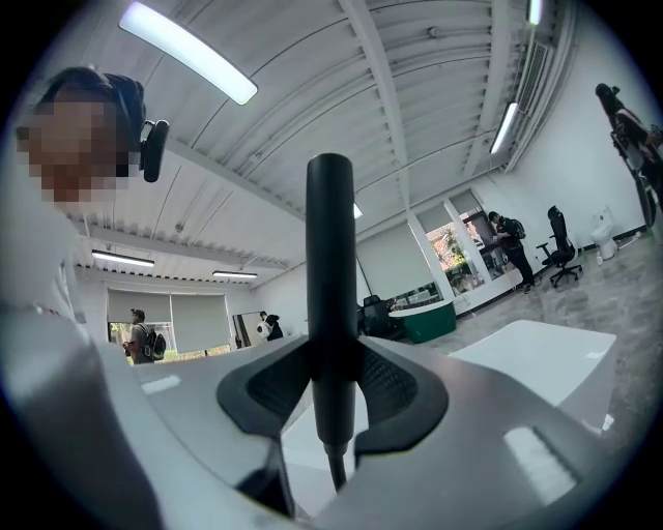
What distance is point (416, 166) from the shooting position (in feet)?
7.579

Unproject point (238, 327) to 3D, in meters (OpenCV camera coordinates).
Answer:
(-2.993, 2.040, 4.152)

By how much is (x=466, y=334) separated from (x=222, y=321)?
6.020 meters

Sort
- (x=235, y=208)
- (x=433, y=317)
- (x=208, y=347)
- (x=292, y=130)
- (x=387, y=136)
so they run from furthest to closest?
(x=208, y=347) → (x=433, y=317) → (x=235, y=208) → (x=387, y=136) → (x=292, y=130)

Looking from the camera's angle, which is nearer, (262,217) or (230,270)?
(262,217)

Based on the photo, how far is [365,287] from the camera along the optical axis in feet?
12.505

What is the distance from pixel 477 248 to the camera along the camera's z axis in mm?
2690

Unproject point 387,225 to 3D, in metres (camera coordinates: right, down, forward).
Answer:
(1.280, -0.899, 3.644)

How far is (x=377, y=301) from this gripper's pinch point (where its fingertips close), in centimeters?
298.5

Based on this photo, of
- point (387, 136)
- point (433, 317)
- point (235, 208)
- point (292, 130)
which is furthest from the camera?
point (433, 317)

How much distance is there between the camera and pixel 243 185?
5.132 ft

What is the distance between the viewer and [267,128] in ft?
3.917

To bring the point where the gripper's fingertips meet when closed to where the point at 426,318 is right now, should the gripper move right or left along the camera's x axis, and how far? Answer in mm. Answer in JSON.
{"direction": "right", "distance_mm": 1601}

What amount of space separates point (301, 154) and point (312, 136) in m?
0.260

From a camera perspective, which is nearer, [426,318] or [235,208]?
[235,208]

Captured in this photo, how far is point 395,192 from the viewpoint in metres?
2.927

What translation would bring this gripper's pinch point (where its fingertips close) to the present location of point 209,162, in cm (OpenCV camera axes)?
(-129.7, -109.0, 107.7)

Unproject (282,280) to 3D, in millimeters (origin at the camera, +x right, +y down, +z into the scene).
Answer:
(-1701, 581, 4797)

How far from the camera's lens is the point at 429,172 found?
2.548 m

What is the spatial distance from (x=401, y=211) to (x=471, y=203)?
5.848ft

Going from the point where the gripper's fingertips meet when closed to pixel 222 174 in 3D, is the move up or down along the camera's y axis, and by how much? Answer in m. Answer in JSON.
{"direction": "up", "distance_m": 0.981}

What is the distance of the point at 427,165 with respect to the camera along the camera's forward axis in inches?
91.87

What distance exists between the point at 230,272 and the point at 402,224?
422.5 cm

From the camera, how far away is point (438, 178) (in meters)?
2.779

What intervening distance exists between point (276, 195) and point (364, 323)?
255.1cm

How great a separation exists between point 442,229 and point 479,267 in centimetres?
118.0

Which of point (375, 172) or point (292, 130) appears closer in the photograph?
point (292, 130)
